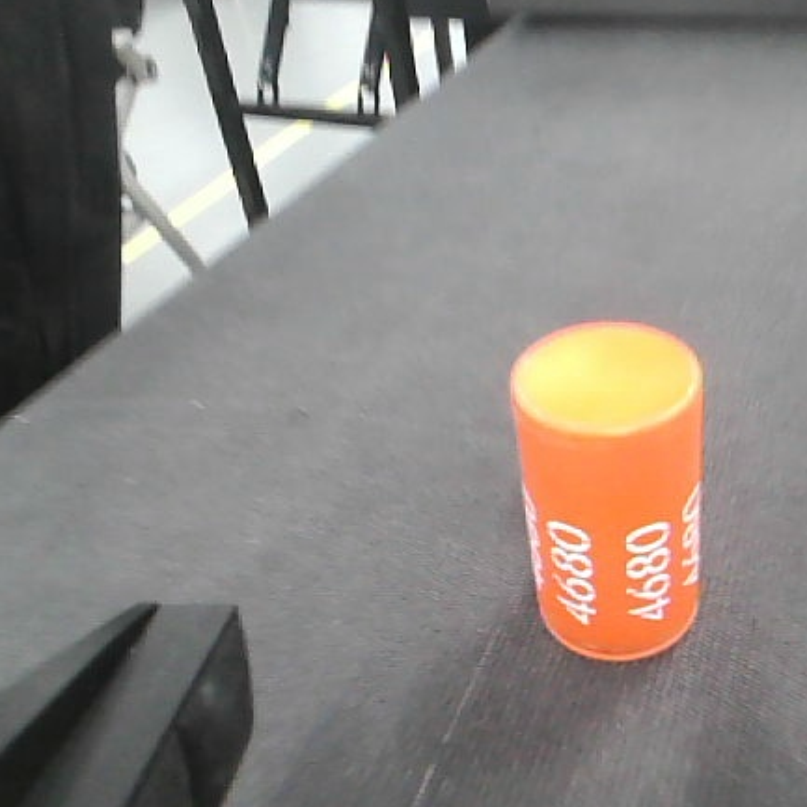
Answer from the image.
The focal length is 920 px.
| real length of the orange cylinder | 8 centimeters. |
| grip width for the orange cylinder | 4 centimeters. |
